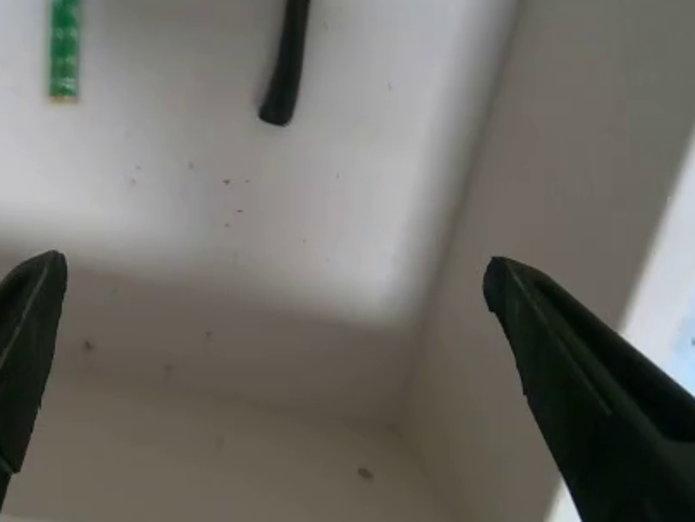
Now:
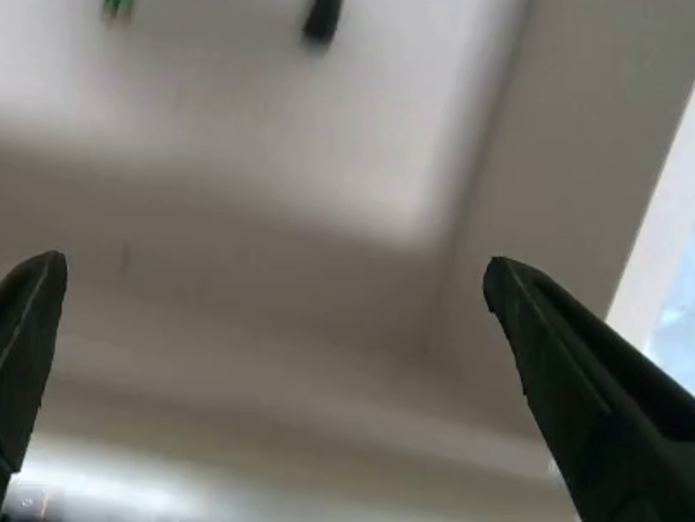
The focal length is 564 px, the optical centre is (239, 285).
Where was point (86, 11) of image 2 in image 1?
[33, 91]
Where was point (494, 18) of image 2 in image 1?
[470, 84]
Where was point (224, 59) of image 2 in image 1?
[183, 136]
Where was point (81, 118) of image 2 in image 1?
[34, 203]
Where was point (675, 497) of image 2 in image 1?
on the gripper
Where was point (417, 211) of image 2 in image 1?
[393, 286]
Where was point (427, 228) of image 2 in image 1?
[404, 304]
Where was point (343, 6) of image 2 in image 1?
[307, 77]
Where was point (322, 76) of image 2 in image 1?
[288, 150]
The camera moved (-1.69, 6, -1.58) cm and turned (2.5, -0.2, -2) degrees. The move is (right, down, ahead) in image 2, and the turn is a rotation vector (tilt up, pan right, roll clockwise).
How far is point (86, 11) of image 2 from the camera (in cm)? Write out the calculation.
In image 1: (33, 91)
Lens distortion: small
Without the rotation = (33, 91) rotated by (-2.5, 0.2, 2) degrees = (44, 111)
Disparity in y = 111 - 11 = 100 px
Pixels from centre = 111 - 285 = -174 px
Depth = (focal length × move down - pixels from centre × move ahead) / disparity = (564 × 6 - (-174) × (-1.58)) / 100 = (3384 - 274.92) / 100 = 3109.08 / 100 = 31.1 cm
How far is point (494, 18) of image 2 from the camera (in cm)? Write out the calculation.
In image 1: (470, 84)
Lens distortion: small
Without the rotation = (470, 84) rotated by (-2.5, 0.2, 2) degrees = (475, 119)
Disparity in y = 119 - 18 = 101 px
Pixels from centre = 119 - 285 = -166 px
Depth = (focal length × move down - pixels from centre × move ahead) / disparity = (564 × 6 - (-166) × (-1.58)) / 101 = (3384 - 262.28) / 101 = 3121.72 / 101 = 30.9 cm
